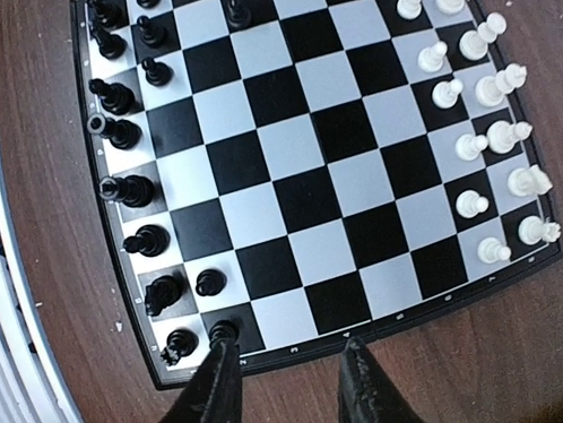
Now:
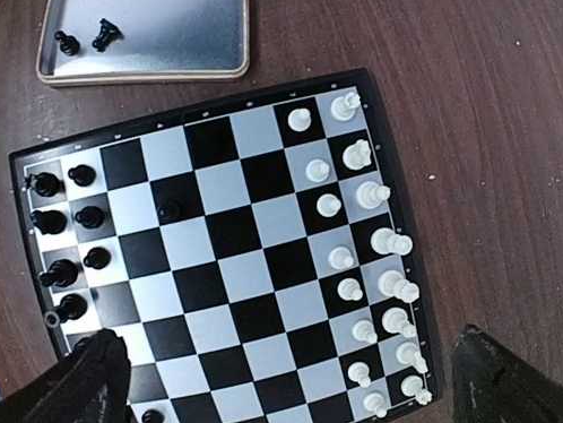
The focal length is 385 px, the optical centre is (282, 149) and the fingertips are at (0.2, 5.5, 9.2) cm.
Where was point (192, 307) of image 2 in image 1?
[266, 119]
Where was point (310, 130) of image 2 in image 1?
out of view
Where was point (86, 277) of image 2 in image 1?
[143, 97]
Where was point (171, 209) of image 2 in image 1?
[243, 14]
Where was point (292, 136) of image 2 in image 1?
out of view
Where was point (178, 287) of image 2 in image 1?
[249, 98]
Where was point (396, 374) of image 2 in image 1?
[511, 214]
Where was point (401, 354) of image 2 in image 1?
[516, 181]
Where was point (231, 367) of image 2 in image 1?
[314, 197]
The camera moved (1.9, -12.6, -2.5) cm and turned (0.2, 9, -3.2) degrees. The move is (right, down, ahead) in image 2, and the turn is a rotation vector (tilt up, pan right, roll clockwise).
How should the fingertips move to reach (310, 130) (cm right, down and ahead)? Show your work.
Same point in image 1: out of view, so can't triangulate
Depth by eye ≈ 27.1 cm
Right of the camera = (x - centre x) * depth / focal length = (310 - 282) * 27.1 / 385 = 2.0 cm
Down from the camera = (y - centre y) * depth / focal length = (130 - 149) * 27.1 / 385 = -1.3 cm
From the fingertips = (right, down, depth) - fingertips = (2.0, -1.3, 27.1) - (0.2, 5.5, 9.2) = (1.8, -6.8, 17.9) cm
Between the fingers? no
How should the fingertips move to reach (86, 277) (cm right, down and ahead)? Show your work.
Same point in image 1: (143, 97)
Lens distortion: too large to triangulate
Depth by eye ≈ 23.6 cm
Right of the camera ≈ -13.8 cm
Down from the camera ≈ 9.0 cm
From the fingertips = (right, down, depth) - fingertips = (-13.8, 9.0, 23.6) - (0.2, 5.5, 9.2) = (-14.0, 3.5, 14.4) cm
Between the fingers? no
